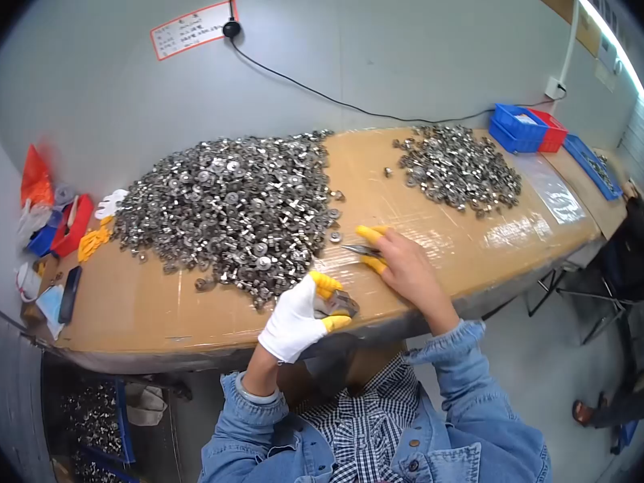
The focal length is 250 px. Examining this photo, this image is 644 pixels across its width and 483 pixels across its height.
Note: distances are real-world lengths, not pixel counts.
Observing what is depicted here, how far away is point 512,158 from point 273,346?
2.684 ft

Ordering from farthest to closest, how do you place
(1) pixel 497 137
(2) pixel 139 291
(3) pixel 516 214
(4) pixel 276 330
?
(1) pixel 497 137 > (3) pixel 516 214 > (2) pixel 139 291 > (4) pixel 276 330

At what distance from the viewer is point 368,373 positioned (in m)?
0.597

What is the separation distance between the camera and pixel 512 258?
1.232ft

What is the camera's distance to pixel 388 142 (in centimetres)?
59.9

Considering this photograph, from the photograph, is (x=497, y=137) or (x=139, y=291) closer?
(x=139, y=291)

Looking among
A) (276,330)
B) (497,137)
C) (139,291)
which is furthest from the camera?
(497,137)

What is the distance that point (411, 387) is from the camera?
45.8 centimetres

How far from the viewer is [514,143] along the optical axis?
0.558m

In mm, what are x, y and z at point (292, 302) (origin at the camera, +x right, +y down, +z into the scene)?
(-38, 78, 309)

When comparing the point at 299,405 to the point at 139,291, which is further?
the point at 299,405

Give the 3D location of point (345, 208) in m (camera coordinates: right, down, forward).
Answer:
(0.046, -0.063, 0.474)

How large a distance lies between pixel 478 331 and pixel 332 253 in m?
0.276

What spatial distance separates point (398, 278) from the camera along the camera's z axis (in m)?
0.344

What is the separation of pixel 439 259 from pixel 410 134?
397 mm

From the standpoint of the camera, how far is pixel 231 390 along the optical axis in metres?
0.318

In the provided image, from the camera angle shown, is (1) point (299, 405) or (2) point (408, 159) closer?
(1) point (299, 405)

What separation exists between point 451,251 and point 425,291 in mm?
122

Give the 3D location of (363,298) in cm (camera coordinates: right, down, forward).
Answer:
(6.3, 8.6, 37.1)

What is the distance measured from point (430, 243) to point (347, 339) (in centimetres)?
22.2

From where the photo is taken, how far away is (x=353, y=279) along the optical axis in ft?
1.273

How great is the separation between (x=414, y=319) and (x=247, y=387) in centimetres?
28.7

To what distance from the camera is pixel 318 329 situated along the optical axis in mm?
307
